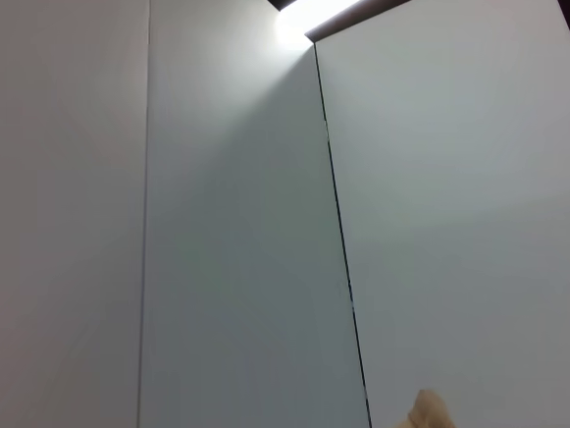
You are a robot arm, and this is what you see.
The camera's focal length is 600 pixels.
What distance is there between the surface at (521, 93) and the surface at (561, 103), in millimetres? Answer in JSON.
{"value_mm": 59}
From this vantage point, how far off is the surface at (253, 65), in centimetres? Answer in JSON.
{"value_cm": 90.6}
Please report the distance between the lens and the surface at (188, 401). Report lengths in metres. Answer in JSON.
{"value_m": 0.575}
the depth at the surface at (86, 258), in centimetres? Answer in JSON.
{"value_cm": 52.9}
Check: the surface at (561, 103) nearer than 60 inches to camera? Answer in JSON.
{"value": true}
